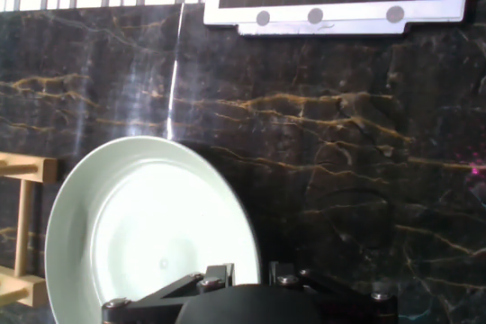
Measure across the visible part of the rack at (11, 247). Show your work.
Actual span ≈ 13.2 cm
Edge pixels: (11, 154), (11, 302)
Apparent span = 302 − 154 = 148 px
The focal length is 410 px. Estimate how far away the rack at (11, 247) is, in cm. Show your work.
Distance from the camera = focal length × actual span / apparent span = 410 × 13.2 / 148 = 36.6 cm
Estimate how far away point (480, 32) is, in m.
0.23
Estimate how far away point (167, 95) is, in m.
0.32
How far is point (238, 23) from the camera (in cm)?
28.8
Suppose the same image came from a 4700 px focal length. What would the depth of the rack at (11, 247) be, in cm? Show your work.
Distance from the camera = focal length × actual span / apparent span = 4700 × 13.2 / 148 = 419.2 cm
